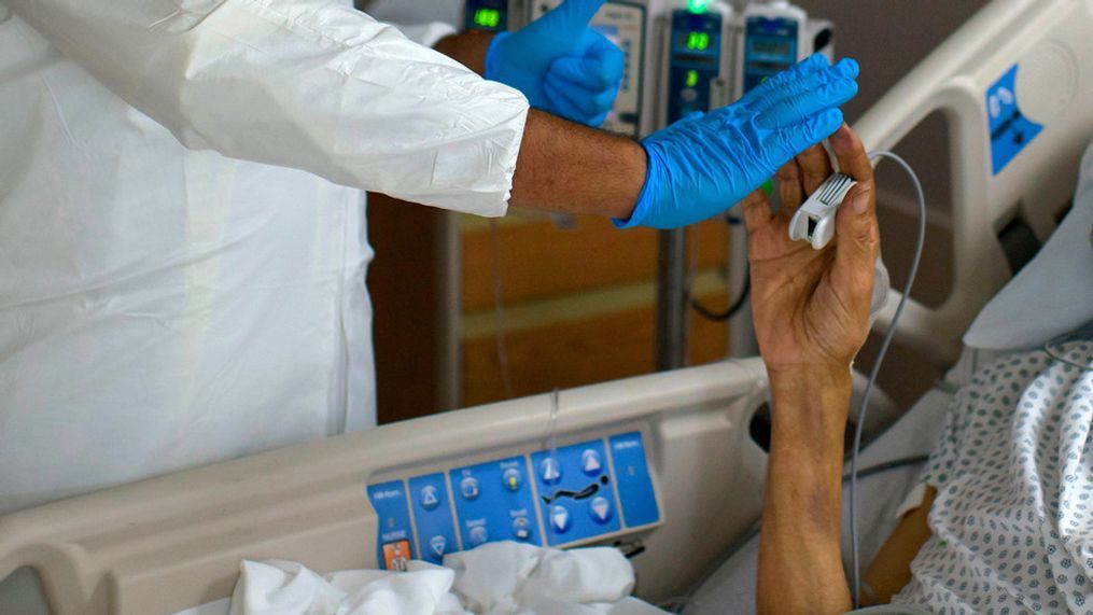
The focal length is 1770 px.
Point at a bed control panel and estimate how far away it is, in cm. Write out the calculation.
Location: (517, 502)
Endpoints: (379, 523), (650, 479)
Apparent size = √((650 - 379)² + (523 - 479)²) = 275 px
Real size ≈ 21.4 cm
Depth = focal length × real size / apparent size = 1770 × 21.4 / 275 = 137.7 cm
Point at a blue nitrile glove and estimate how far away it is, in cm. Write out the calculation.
Location: (740, 144)
Endpoints: (615, 223), (856, 68)
Apparent size = √((856 - 615)² + (223 - 68)²) = 287 px
Real size ≈ 20.7 cm
Depth = focal length × real size / apparent size = 1770 × 20.7 / 287 = 127.7 cm
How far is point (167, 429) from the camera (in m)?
1.306
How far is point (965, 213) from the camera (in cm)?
152.0
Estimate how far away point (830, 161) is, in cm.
133.9
